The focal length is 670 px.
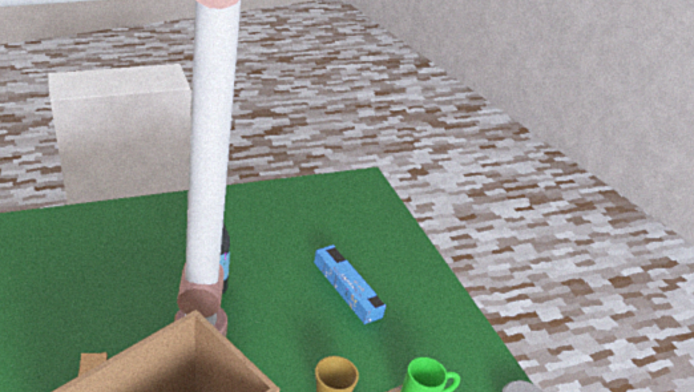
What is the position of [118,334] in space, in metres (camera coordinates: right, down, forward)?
(-0.446, 0.271, 1.261)

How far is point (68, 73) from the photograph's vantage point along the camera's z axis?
2.38 m

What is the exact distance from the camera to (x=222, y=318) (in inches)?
50.82

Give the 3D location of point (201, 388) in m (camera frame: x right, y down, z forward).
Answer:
(-0.253, 0.338, 1.136)

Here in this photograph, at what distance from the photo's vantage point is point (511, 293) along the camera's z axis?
2761 millimetres

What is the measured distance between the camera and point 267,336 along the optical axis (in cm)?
131.6

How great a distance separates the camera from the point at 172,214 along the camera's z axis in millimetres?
1572

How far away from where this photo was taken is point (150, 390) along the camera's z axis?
105.2 centimetres

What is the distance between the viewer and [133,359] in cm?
97.7

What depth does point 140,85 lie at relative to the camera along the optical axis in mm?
2373

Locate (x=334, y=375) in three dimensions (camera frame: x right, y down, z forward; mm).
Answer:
(-23, 331, 1224)

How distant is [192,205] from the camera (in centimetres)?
108.4
